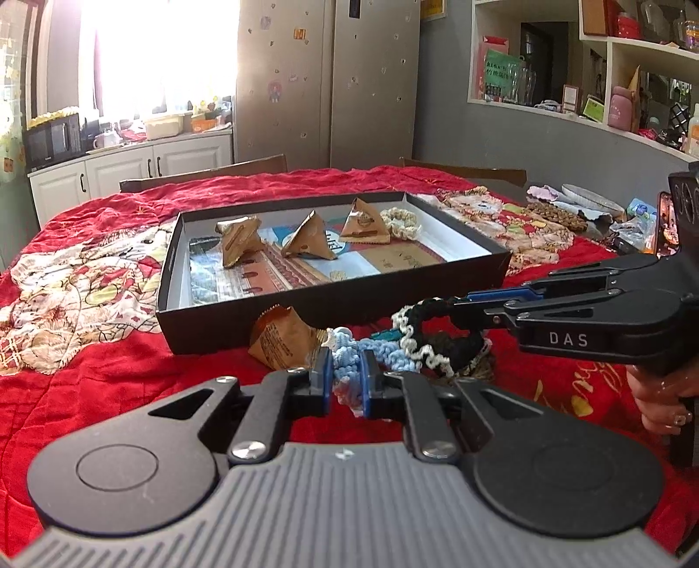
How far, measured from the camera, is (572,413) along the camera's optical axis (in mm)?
171

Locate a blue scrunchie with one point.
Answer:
(350,354)

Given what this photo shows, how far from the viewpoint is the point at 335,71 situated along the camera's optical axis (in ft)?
4.304

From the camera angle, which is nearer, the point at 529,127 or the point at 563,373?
the point at 563,373

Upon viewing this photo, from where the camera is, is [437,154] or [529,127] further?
[437,154]

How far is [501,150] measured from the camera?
1.165 metres

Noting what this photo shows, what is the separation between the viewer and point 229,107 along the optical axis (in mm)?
1698

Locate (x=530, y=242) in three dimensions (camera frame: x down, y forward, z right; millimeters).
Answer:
(-53, 437, 281)

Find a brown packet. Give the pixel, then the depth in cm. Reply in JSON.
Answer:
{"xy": [280, 341], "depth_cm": 20.0}

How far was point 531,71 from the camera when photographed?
3.346 ft

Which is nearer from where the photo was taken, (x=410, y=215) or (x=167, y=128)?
(x=410, y=215)

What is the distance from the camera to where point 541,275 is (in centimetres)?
34.2

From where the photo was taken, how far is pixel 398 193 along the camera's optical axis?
0.467 meters

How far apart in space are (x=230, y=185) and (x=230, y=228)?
31.4 cm

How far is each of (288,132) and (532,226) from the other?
1225 mm

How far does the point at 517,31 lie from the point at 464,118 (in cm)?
61.1

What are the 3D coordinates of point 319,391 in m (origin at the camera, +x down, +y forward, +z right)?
(0.035, 0.097, -0.008)

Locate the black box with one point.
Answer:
(393, 302)

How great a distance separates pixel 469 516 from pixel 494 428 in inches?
1.08

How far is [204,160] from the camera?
1.623 meters
